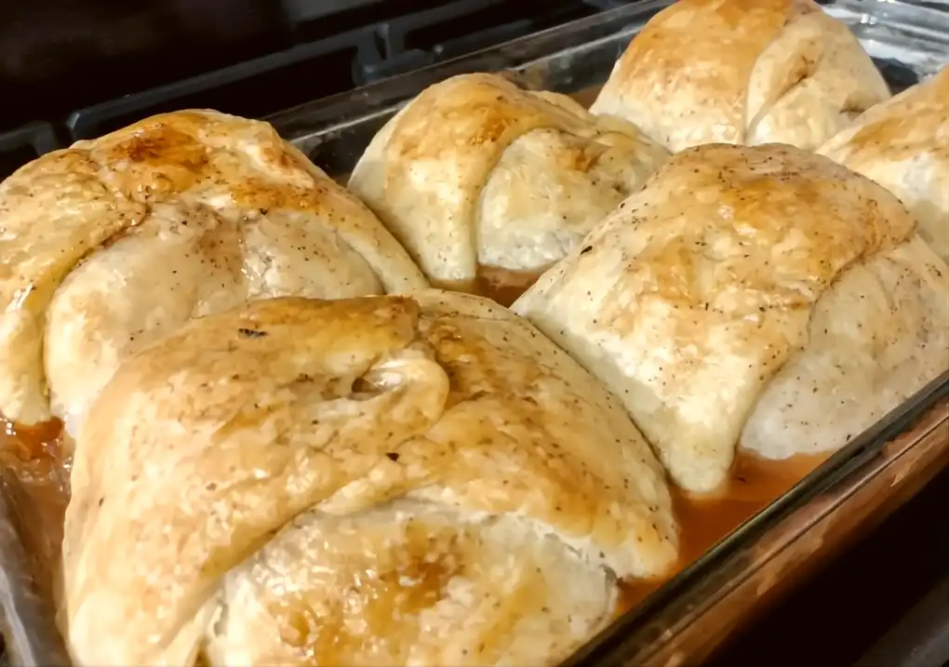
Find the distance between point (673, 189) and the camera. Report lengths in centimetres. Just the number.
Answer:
38.2
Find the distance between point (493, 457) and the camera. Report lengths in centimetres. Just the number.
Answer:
31.7
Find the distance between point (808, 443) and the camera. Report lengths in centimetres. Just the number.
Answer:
36.9
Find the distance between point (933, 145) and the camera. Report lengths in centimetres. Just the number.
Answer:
42.7
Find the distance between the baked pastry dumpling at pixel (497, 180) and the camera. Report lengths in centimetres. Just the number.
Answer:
44.3
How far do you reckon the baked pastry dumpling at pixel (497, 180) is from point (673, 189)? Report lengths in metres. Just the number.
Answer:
0.077
